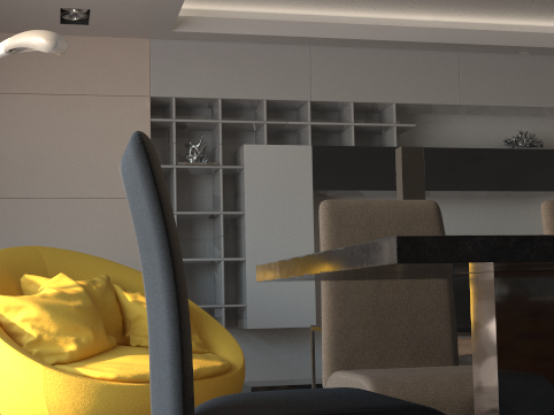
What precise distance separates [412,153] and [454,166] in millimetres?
3518

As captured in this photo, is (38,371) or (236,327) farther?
(236,327)

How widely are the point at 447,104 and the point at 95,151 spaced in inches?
101

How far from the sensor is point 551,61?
7.63m

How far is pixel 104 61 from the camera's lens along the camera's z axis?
6918 mm

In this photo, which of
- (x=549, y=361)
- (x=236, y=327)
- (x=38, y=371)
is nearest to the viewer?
(x=549, y=361)

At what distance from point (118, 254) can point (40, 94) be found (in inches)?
46.6

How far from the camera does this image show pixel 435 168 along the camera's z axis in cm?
735

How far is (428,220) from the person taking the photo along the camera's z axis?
295 cm

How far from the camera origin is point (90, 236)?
679 centimetres

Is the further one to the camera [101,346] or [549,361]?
[101,346]

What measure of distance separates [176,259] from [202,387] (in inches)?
126

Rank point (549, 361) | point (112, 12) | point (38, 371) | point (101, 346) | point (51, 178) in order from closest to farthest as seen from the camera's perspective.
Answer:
point (549, 361) < point (38, 371) < point (101, 346) < point (112, 12) < point (51, 178)

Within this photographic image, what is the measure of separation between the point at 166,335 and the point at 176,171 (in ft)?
18.1

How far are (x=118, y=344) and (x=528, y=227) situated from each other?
152 inches

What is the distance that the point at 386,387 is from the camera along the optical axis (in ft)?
7.76

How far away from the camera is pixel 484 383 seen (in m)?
1.99

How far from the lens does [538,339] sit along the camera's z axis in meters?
1.95

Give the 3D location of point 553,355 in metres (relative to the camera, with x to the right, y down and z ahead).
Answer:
(0.54, 0.29, 1.95)

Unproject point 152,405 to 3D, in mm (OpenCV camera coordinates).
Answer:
(-235, 372, 1909)

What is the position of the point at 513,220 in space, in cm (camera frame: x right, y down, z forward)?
(185, 10, 786)

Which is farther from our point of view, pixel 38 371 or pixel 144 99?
pixel 144 99

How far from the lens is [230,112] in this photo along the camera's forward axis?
7440mm
